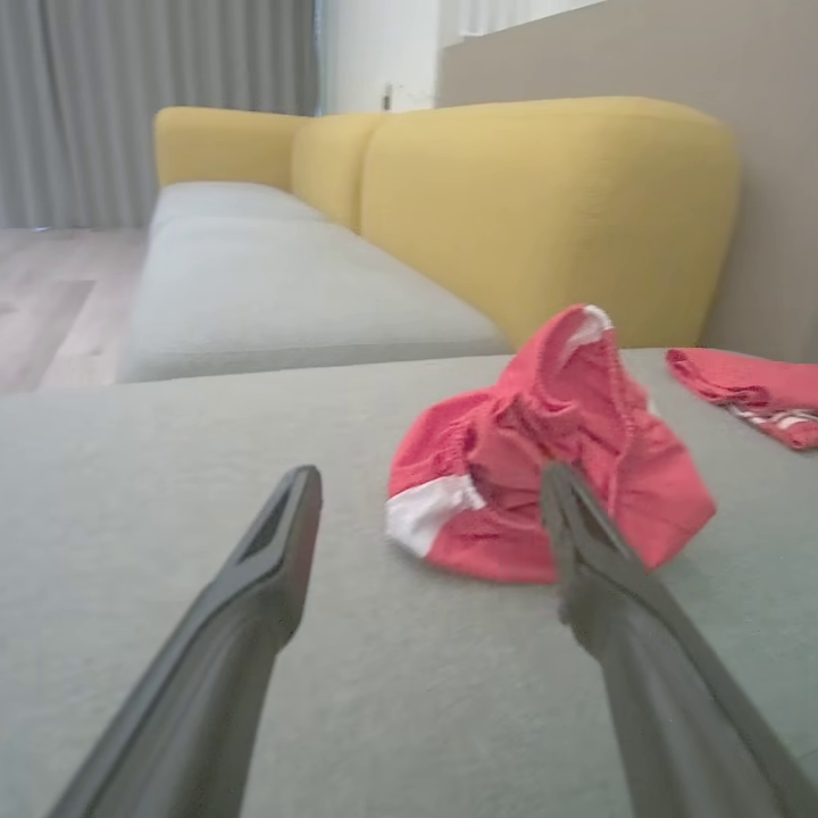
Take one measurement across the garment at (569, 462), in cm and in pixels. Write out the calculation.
Physical size ~ 15.5 cm
Edges: (417, 554), (652, 413)
Size in pixels = sqrt((652 - 417)**2 + (554 - 413)**2) = 274 px
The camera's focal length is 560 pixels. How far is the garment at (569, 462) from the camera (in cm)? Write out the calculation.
Distance from the camera = focal length * physical size / size in pixels = 560 * 15.5 / 274 = 31.7 cm
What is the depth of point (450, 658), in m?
0.265
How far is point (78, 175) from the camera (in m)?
3.109
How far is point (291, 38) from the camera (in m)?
3.246
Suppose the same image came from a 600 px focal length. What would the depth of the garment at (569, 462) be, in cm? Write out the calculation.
Distance from the camera = focal length * physical size / size in pixels = 600 * 15.5 / 274 = 33.9 cm
